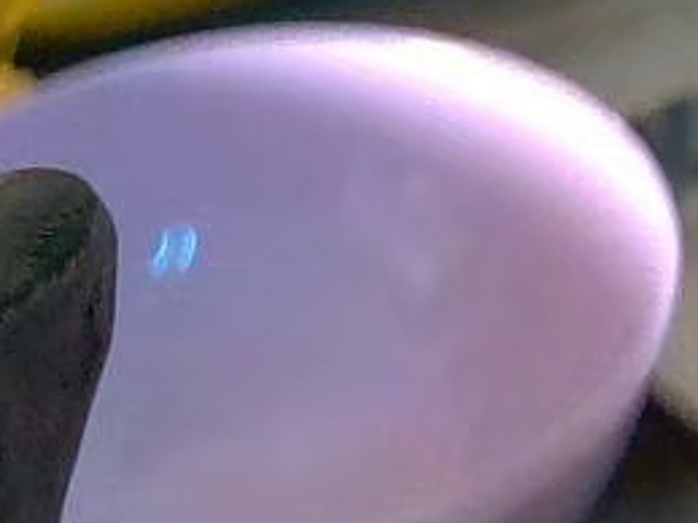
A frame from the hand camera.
the point at <52, 465> range from camera: 8.8 centimeters.
the point at <316, 335>-to-point at <602, 33> depth gap: 14.6 centimeters.
the point at <332, 168> vs the point at <631, 241> closest: The point at <631, 241>.
camera range to the point at <354, 136>: 23.7 centimeters.
